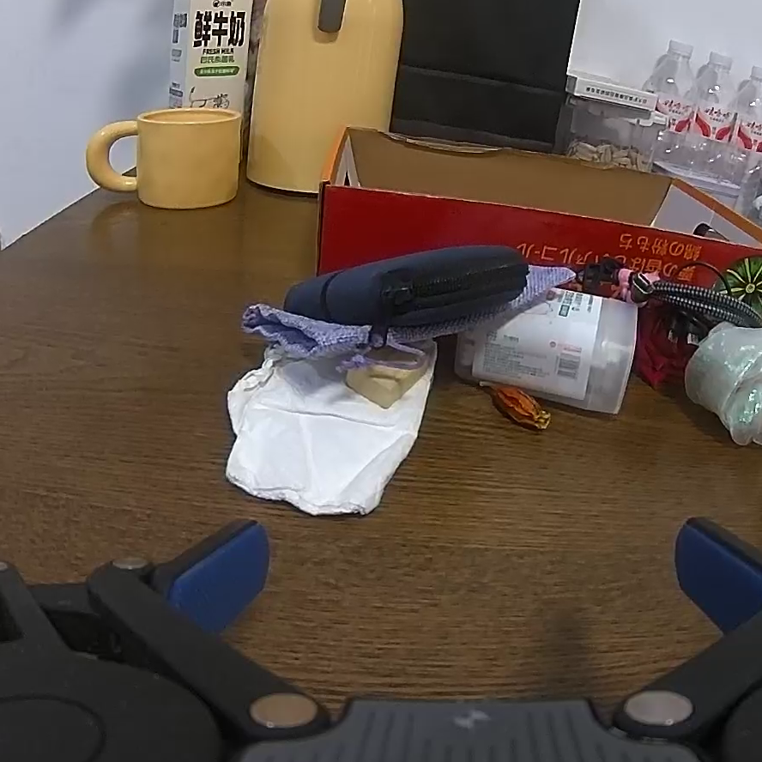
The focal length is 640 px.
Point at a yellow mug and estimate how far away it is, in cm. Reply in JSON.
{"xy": [188, 150], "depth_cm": 47.6}
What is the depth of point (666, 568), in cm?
22.6
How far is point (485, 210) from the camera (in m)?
0.369
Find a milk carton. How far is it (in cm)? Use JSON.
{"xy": [212, 7], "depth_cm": 55.4}
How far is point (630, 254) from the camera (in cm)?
39.1
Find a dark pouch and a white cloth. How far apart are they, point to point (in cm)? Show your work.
Dark pouch: pixel (436, 286), depth ≈ 24.4 cm
White cloth: pixel (312, 444), depth ≈ 24.1 cm
Difference across the image ≈ 7.7 cm
Depth difference = 24.4 - 24.1 = 0.3 cm
Total distance = sqrt(difference across the image^2 + depth difference^2) = sqrt(7.7^2 + 0.3^2) = 7.7 cm
